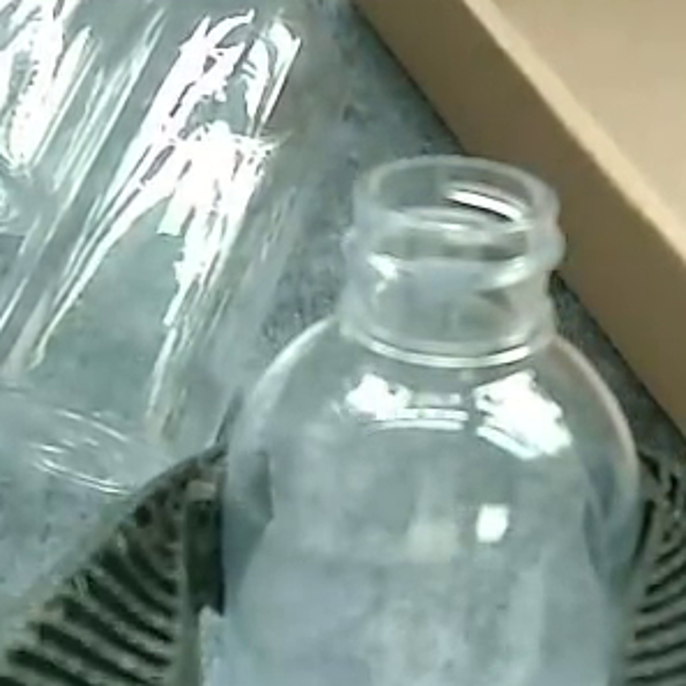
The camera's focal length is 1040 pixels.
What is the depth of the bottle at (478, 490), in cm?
11.1
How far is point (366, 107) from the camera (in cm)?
22.7
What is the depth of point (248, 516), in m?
0.110
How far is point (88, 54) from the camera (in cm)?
22.8
